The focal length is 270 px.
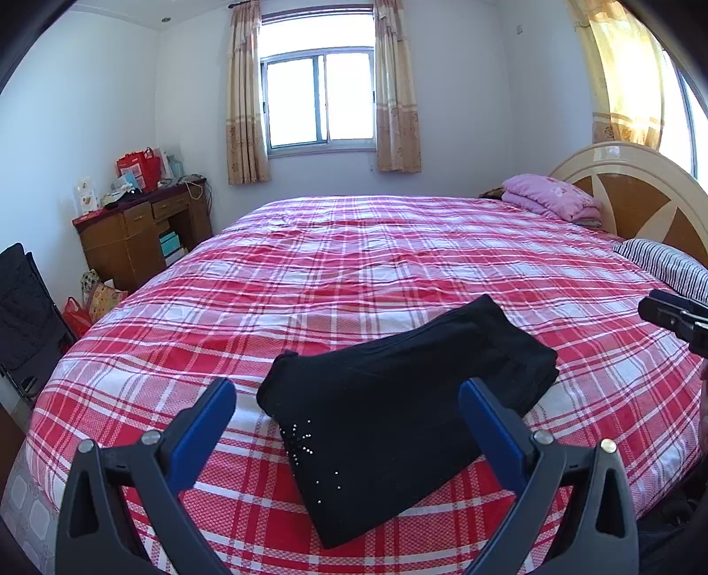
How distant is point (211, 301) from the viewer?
0.398m

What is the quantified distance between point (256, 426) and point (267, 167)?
227.6 centimetres

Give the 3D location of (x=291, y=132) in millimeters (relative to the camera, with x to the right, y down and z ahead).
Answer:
(-474, -1489, 2014)

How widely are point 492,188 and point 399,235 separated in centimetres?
198.5

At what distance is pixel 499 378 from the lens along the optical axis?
8.98 inches

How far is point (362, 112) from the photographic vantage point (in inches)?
75.23

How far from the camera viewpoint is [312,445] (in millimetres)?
171

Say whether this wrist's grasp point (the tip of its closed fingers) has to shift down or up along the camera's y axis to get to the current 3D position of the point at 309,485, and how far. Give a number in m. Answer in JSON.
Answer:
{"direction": "down", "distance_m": 0.088}

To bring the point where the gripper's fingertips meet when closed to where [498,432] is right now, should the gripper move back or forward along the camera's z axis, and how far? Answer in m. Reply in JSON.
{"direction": "back", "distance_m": 0.059}

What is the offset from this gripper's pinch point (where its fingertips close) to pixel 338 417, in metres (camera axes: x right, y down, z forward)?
(-0.005, 0.051, 0.059)

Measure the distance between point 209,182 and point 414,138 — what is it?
6.071ft

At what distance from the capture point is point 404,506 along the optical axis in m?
0.145

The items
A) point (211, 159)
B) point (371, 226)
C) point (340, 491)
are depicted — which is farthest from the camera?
point (211, 159)

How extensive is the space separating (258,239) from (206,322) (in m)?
0.375

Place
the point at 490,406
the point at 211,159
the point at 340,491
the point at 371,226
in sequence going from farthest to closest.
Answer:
the point at 211,159 > the point at 371,226 > the point at 340,491 > the point at 490,406

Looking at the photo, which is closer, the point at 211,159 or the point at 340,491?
the point at 340,491

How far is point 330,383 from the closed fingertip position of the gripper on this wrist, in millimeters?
85

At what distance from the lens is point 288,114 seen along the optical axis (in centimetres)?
192.7

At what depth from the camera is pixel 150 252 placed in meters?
1.437

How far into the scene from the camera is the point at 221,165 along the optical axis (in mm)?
2044

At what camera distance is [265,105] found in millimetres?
1840

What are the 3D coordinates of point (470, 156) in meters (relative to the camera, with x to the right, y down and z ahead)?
(1.093, -1.278, 1.948)

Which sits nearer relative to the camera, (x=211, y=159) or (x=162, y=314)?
(x=162, y=314)

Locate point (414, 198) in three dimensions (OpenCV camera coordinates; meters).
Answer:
(0.365, -0.552, 1.331)

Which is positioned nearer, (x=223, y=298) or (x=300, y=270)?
(x=223, y=298)

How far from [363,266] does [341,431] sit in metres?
0.381

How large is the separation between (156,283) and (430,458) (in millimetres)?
588
